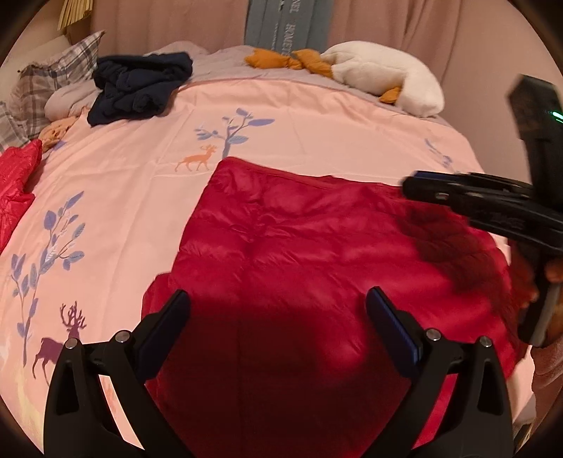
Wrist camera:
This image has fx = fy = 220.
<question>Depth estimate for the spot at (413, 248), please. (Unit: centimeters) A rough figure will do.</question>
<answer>14 centimetres</answer>
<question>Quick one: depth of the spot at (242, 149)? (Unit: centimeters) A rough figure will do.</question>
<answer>34 centimetres</answer>
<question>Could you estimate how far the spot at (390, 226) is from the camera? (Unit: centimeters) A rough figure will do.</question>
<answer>16 centimetres</answer>
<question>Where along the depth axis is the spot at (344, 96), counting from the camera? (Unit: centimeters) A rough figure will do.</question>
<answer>48 centimetres</answer>
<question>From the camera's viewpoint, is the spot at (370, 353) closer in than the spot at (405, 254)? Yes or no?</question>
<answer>yes</answer>
